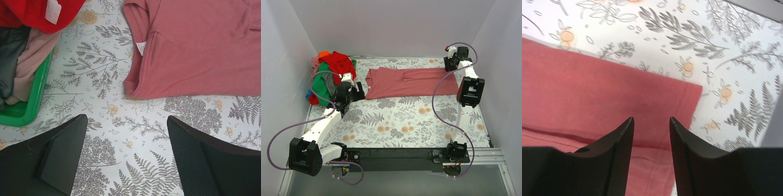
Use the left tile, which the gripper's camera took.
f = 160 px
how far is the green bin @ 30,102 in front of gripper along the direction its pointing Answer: 43 millimeters
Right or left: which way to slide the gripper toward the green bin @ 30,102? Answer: left
